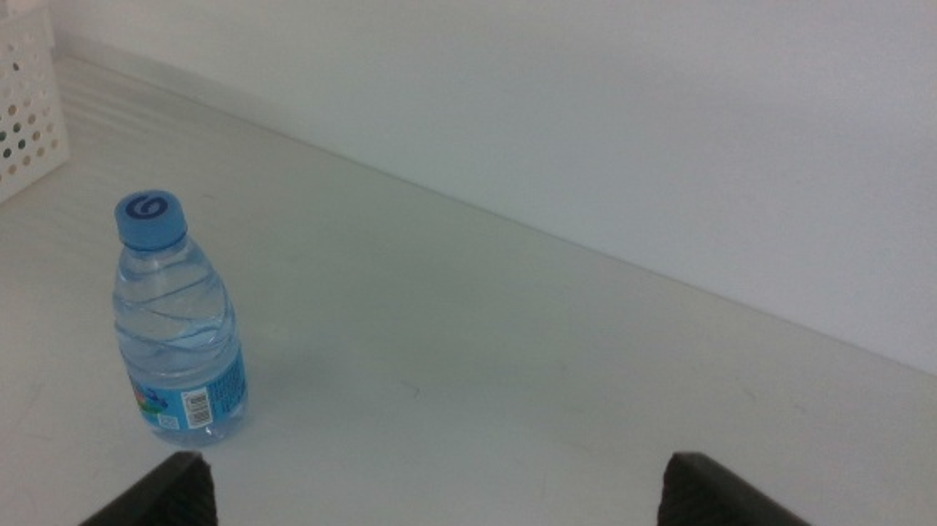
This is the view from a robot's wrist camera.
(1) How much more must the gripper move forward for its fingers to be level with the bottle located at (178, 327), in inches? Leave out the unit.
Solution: 10.5
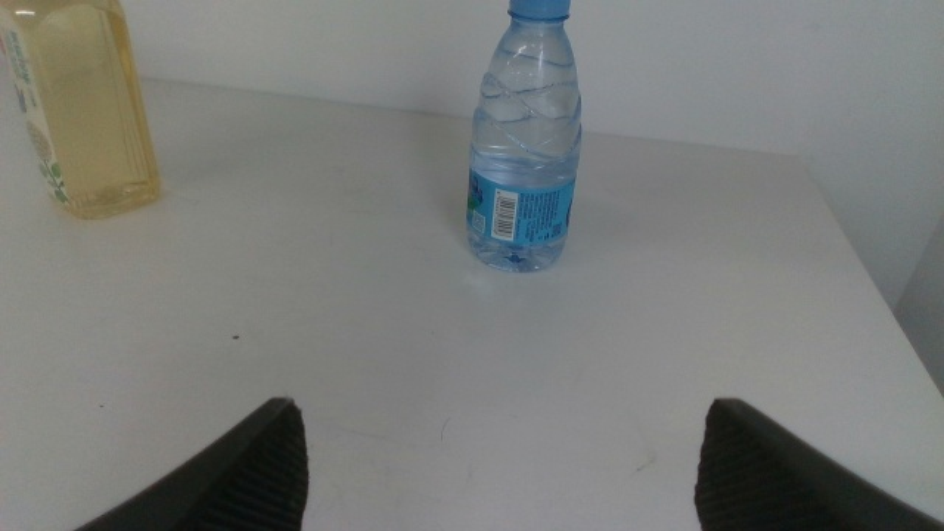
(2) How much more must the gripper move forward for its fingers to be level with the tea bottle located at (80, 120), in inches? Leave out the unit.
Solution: 12.2
